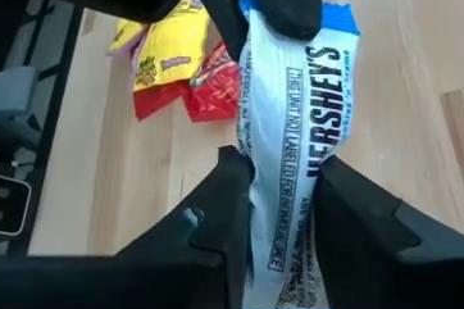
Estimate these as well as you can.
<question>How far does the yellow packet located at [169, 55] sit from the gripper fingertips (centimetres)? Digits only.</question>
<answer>20.8</answer>
